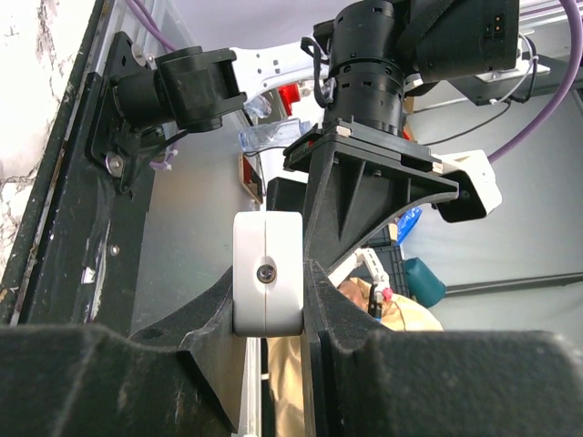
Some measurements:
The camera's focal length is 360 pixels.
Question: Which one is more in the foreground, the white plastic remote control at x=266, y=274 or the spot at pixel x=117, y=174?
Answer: The white plastic remote control at x=266, y=274 is closer to the camera.

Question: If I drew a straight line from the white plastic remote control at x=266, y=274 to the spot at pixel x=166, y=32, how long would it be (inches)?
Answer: They're about 24 in apart.

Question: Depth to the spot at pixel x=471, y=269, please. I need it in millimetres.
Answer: I'd estimate 2358 mm.

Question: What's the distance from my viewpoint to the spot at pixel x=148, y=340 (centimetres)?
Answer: 7 cm from the camera.

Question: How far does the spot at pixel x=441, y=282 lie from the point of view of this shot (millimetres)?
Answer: It's roughly 2290 mm from the lens.

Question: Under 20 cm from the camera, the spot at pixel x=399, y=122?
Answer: no

